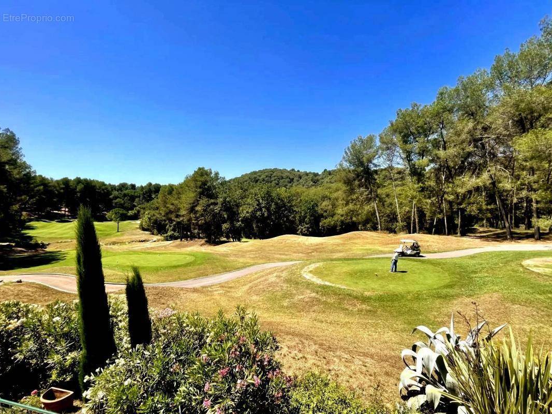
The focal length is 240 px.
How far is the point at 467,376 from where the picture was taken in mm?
4237

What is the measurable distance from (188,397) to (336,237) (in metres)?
34.6

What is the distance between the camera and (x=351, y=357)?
7.85 meters

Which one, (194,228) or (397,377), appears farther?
(194,228)

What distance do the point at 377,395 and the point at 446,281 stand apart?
11.1m

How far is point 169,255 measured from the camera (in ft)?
93.6

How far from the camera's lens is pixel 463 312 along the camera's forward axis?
35.8 feet

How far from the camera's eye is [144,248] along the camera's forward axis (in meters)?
41.1

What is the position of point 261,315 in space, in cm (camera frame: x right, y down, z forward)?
(-75, 578, 1276)

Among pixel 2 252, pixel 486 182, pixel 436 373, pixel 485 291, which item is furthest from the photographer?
pixel 2 252

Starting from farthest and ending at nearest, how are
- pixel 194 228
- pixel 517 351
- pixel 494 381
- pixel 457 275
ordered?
pixel 194 228, pixel 457 275, pixel 517 351, pixel 494 381

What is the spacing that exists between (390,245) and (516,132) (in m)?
18.0

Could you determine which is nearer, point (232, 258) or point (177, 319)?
point (177, 319)

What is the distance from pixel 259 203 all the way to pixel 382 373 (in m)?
49.3

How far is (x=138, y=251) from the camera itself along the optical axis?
110 feet

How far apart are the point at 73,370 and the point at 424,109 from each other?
42918mm

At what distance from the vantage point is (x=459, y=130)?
2848 cm

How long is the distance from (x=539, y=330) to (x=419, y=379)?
7.52 meters

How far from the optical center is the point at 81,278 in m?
7.24

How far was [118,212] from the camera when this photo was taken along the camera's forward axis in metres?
72.1

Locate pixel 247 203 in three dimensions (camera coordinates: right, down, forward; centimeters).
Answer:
(-637, -77, 5473)

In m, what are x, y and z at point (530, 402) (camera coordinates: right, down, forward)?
(3.76, 2.89, 3.39)

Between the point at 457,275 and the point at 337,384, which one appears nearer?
the point at 337,384
